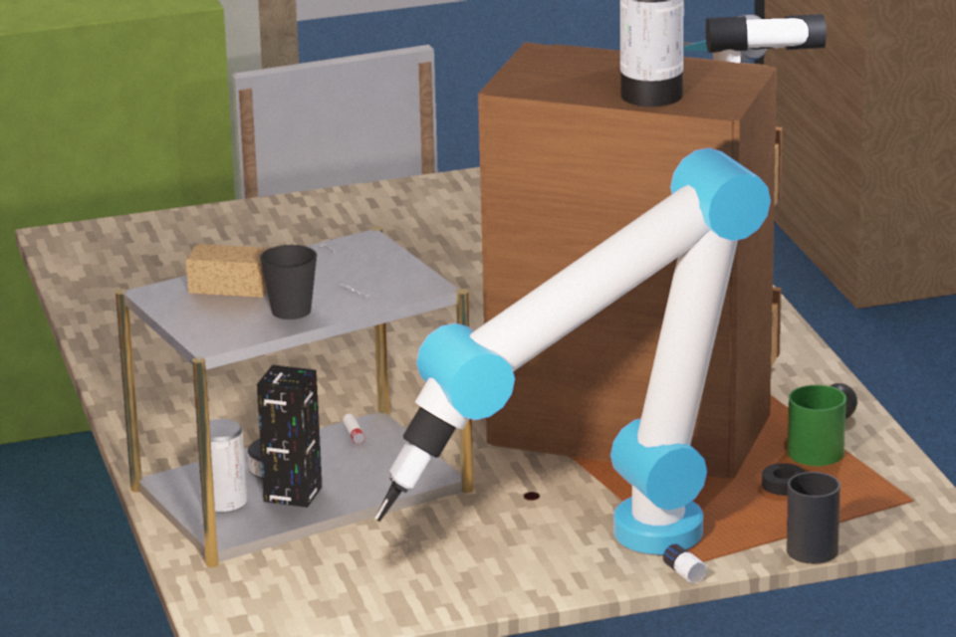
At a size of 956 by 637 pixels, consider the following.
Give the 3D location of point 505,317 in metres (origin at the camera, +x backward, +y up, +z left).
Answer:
(-4.367, 0.002, -0.037)

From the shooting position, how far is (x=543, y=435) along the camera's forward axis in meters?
4.820

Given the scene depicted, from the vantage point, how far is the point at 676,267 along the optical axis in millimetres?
4457

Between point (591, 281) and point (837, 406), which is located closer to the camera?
point (591, 281)

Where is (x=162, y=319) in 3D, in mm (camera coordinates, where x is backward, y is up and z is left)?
(-4538, -2, 441)

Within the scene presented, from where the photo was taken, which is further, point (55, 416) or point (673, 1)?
point (55, 416)

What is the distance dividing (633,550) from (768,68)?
726 millimetres

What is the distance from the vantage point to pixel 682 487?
4523 mm

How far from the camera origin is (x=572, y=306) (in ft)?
14.309

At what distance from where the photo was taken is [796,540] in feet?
14.827

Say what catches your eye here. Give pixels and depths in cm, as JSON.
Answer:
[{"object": "box", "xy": [289, 435], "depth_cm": 462.2}, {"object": "can", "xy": [227, 465], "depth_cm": 462.3}]

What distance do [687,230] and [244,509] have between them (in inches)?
30.99

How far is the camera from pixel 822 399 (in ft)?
15.807

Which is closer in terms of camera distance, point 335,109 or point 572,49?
point 572,49

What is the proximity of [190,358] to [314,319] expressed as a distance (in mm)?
191

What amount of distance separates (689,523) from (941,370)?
8.749 feet

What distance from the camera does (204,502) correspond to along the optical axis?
14.791ft

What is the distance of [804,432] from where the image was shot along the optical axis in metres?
4.759
